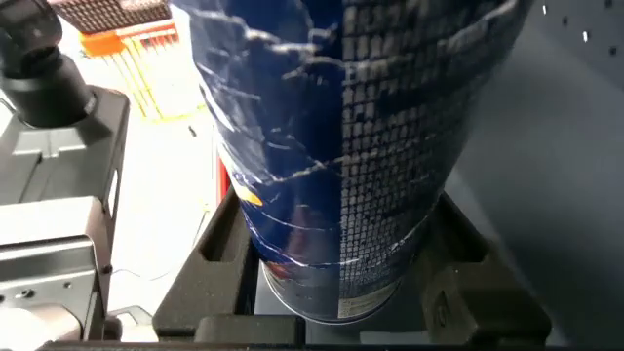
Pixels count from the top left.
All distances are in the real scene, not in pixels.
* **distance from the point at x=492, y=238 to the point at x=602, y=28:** 7.5 in
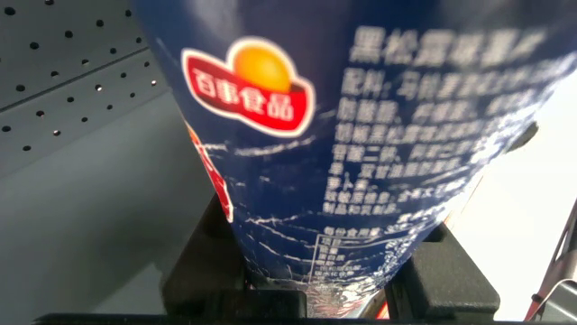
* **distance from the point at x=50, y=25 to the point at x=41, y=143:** 3.7 in
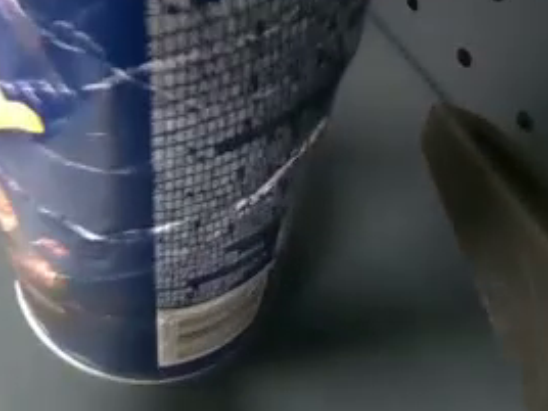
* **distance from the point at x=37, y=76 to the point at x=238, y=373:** 4.5 in
